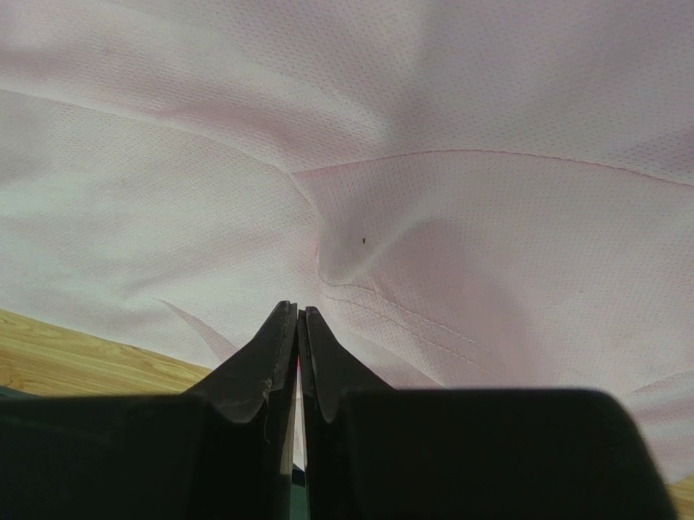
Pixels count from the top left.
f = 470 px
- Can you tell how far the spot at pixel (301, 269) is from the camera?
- Roughly 191 millimeters.
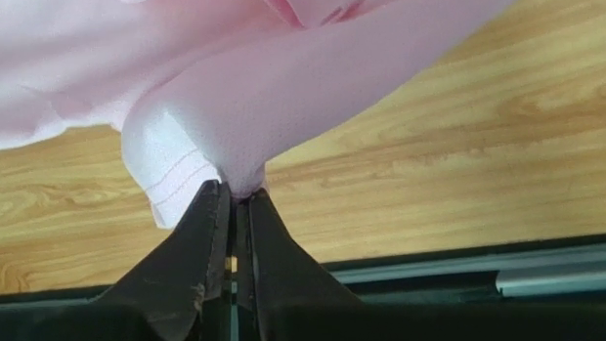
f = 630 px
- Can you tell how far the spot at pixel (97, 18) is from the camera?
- Roughly 277 millimeters.
